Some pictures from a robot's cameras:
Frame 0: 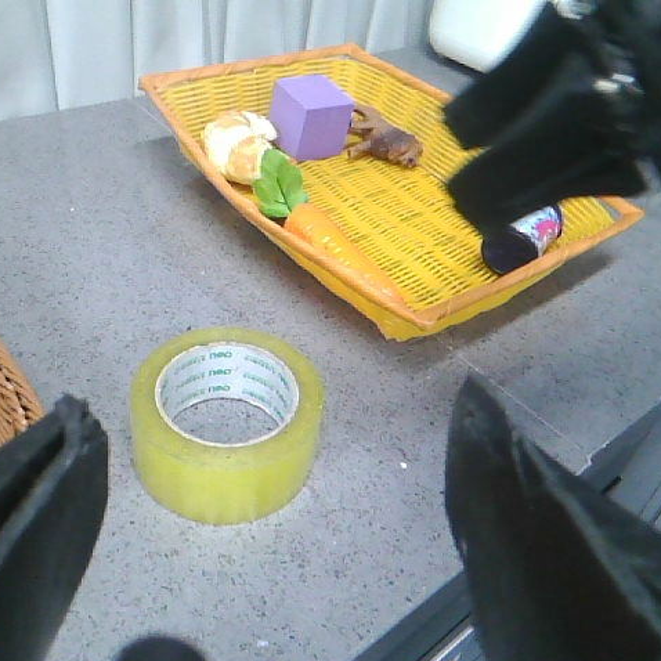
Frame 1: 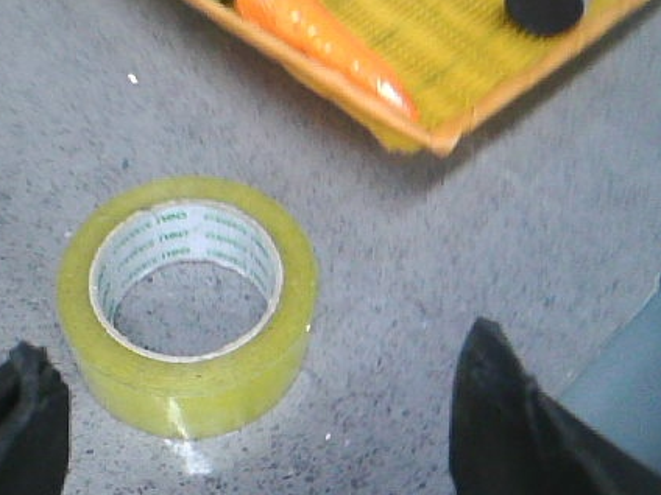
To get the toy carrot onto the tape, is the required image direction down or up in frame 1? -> down
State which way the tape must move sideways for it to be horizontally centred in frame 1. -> right
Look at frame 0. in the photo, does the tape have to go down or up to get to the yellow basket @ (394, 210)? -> up
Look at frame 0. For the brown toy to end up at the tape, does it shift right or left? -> left
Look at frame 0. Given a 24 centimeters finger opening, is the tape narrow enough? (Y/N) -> Y
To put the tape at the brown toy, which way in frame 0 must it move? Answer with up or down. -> up
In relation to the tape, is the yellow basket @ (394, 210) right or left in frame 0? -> right
